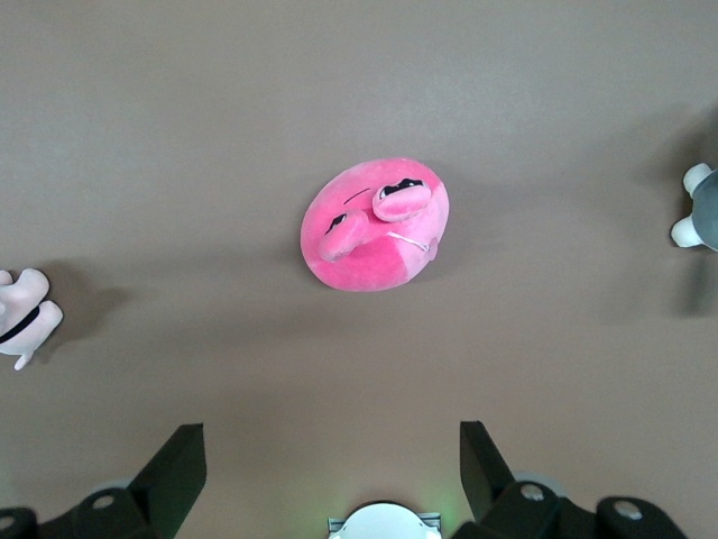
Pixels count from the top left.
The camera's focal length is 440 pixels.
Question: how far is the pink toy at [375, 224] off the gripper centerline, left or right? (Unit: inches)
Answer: 1.1in right, more or less.

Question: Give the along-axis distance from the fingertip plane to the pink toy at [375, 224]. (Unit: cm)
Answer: 29.3cm more.

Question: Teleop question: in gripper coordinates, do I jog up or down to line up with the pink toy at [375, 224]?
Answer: It's up.

